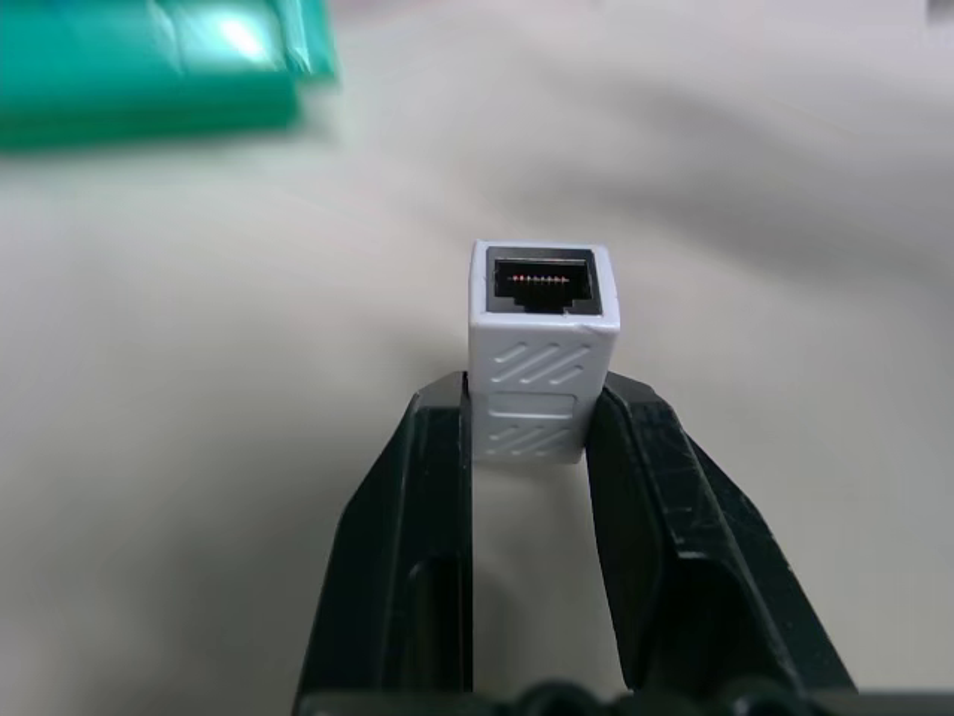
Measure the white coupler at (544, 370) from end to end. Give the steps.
Actual span ≈ 3.5 cm
Opposite edges: (544, 243), (544, 463)
Span in pixels = 463 - 243 = 220 px
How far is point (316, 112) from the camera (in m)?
0.20
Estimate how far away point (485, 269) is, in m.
0.09
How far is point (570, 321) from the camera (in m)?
0.08
